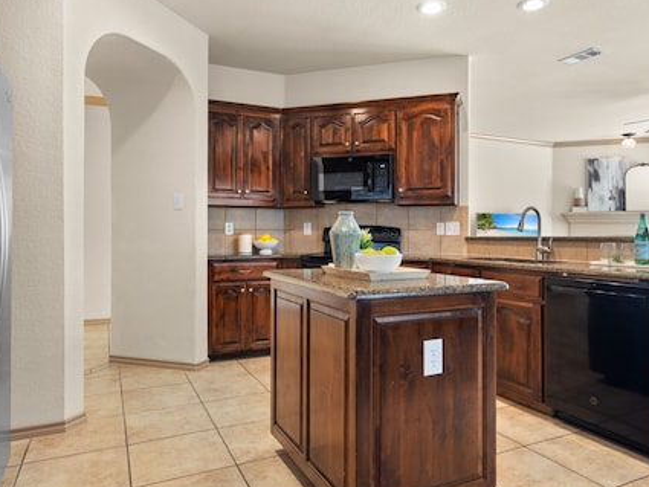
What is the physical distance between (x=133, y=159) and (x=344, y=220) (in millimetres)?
2618

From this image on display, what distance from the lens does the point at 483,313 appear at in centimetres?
198

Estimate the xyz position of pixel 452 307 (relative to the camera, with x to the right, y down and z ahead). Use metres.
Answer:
(0.49, 0.24, 1.91)

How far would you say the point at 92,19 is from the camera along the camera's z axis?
2986mm

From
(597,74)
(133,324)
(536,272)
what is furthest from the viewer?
(597,74)

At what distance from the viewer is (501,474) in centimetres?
232

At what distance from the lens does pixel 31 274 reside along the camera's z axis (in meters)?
2.77

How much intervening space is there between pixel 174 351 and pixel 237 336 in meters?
0.52

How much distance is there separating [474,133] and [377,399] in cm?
687

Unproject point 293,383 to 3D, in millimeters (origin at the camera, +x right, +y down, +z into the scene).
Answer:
(-134, 628, 2298)

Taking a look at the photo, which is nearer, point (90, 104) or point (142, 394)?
point (142, 394)

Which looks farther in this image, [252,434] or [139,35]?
[139,35]

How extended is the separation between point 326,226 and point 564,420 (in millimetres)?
2748

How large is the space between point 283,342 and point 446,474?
0.90m

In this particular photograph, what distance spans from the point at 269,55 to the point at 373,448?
366cm

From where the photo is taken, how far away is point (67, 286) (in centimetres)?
287

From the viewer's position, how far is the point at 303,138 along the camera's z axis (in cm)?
478

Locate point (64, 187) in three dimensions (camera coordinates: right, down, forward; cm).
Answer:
(-142, -32, 281)

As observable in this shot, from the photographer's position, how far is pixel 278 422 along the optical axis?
98.5 inches

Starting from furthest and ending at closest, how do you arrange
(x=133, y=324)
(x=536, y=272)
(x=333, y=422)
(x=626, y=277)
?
1. (x=133, y=324)
2. (x=536, y=272)
3. (x=626, y=277)
4. (x=333, y=422)

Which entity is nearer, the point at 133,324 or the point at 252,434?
the point at 252,434

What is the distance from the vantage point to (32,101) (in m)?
2.72

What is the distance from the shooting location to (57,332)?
9.28 feet
